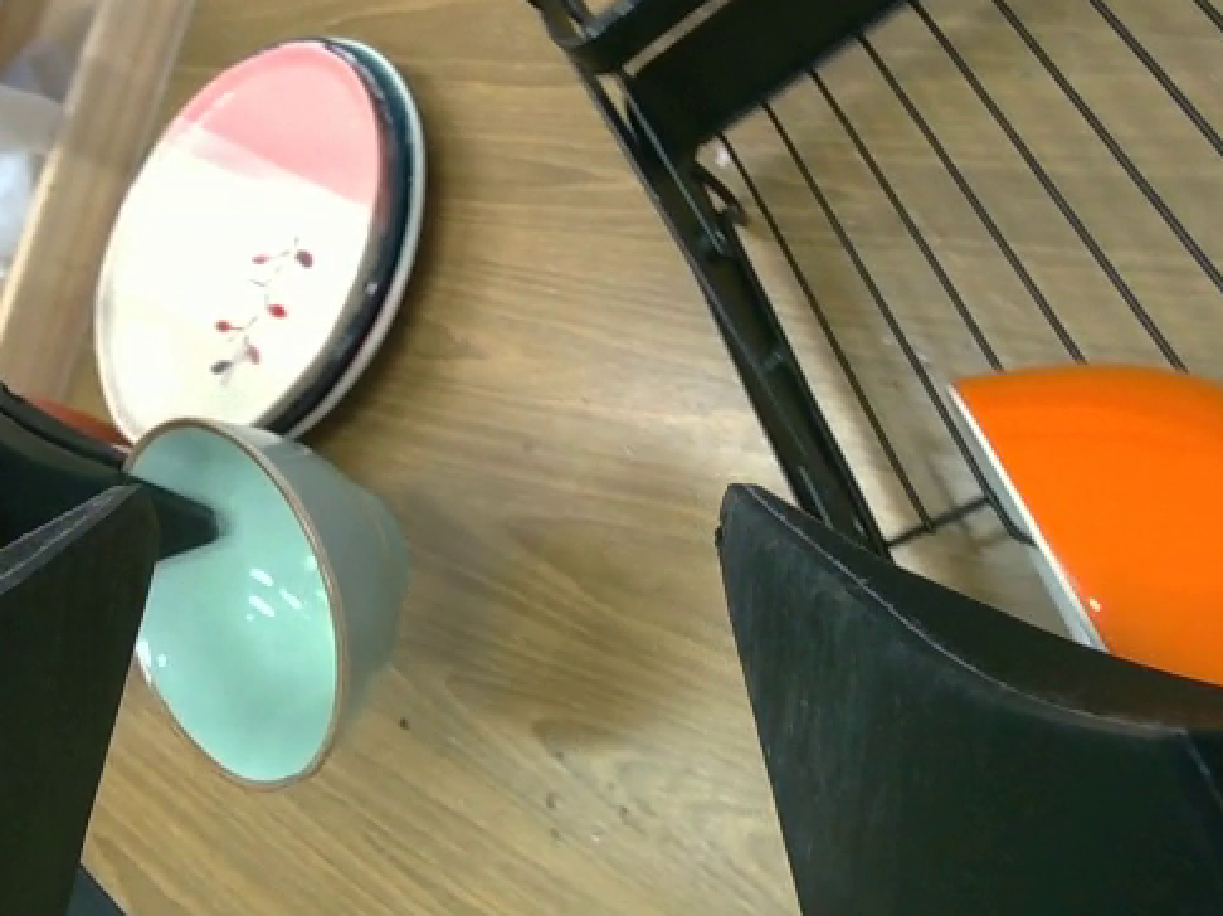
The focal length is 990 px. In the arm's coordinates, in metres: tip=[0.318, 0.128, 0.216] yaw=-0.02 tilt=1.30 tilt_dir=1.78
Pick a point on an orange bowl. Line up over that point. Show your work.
Orange bowl: pixel (1133, 469)
Spot straight below the gripper: (869, 618)
Gap right in the picture ≈ 0.084 m
Gap up in the picture ≈ 0.010 m
Picture right, in the arm's axes = (cos(yaw), sin(yaw)) = (cos(-0.02), sin(-0.02)) = (1.000, -0.020)
Picture up, in the arm's axes = (-sin(yaw), cos(yaw)) = (0.020, 1.000)
Move = gap right * picture right + gap up * picture up = 0.084 * (1.000, -0.020) + 0.010 * (0.020, 1.000) = (0.084, 0.008) m
Target = tip + move = (0.318, 0.128) + (0.084, 0.008) = (0.402, 0.136) m
Length of the move = sqrt(0.084^2 + 0.008^2) = 0.084 m
Already lined up (within 0.02 m)? 0.084 >= 0.02, so no
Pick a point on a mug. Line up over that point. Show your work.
Mug: pixel (268, 625)
Spot straight below the gripper: (869, 618)
Gap right in the picture ≈ -0.176 m
Gap up in the picture ≈ 0.004 m
Picture right, in the arm's axes = (cos(yaw), sin(yaw)) = (cos(-0.02), sin(-0.02)) = (1.000, -0.020)
Picture up, in the arm's axes = (-sin(yaw), cos(yaw)) = (0.020, 1.000)
Move = gap right * picture right + gap up * picture up = -0.176 * (1.000, -0.020) + 0.004 * (0.020, 1.000) = (-0.176, 0.008) m
Target = tip + move = (0.318, 0.128) + (-0.176, 0.008) = (0.142, 0.136) m
Length of the move = sqrt((-0.176)^2 + 0.008^2) = 0.176 m
Already lined up (within 0.02 m)? 0.176 >= 0.02, so no
